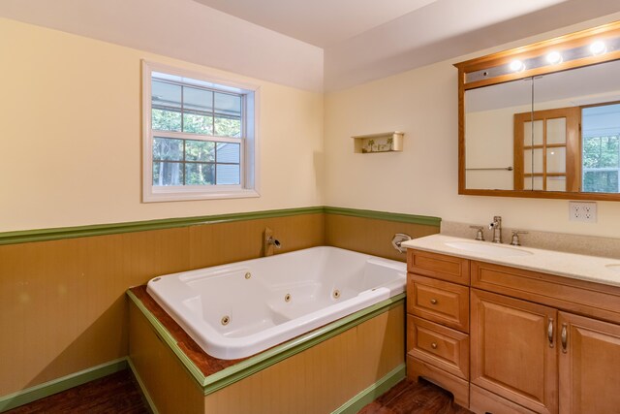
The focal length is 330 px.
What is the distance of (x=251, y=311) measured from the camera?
2502 millimetres

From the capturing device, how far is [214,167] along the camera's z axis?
9.09 ft

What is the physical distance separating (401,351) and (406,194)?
1193mm

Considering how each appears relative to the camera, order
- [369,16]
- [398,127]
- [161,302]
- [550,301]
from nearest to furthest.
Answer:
[550,301] → [161,302] → [369,16] → [398,127]

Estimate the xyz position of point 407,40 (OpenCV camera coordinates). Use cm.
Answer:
(70, -120, 239)

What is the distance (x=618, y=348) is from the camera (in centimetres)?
136

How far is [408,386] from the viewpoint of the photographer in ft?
6.74

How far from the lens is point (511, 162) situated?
207cm

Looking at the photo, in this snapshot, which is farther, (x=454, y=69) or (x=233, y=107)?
(x=233, y=107)

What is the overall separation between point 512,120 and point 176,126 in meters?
2.33

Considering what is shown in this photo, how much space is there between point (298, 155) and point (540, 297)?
7.30ft

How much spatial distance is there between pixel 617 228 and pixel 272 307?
221cm

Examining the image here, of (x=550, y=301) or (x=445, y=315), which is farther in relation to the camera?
(x=445, y=315)

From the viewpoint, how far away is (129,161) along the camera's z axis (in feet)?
7.23

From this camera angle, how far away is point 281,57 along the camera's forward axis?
2.72 meters

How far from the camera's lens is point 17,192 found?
185 cm

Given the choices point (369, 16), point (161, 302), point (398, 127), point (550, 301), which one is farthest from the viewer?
point (398, 127)

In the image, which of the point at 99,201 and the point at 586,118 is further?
the point at 99,201

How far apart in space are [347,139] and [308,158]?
1.39 feet

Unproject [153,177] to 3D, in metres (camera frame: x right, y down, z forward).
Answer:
(-1.15, -0.21, 2.45)

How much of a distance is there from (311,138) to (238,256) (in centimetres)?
136

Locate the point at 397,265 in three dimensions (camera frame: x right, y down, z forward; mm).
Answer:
(681, 452, 2584)

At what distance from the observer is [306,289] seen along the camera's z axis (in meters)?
2.95
